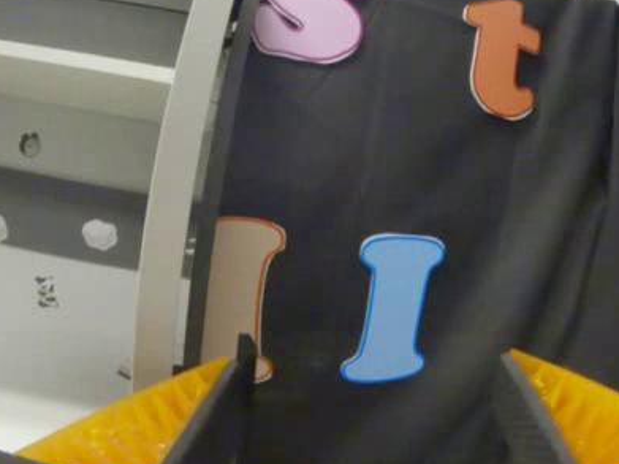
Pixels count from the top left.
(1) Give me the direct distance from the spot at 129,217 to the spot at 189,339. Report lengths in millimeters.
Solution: 361 millimeters
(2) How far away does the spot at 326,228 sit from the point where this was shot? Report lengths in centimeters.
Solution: 82.3 centimeters
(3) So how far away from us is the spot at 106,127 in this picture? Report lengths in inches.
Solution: 26.8 inches
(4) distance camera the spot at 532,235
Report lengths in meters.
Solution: 0.872 meters
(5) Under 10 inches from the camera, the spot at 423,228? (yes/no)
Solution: No
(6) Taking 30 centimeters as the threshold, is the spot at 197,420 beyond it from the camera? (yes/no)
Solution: No
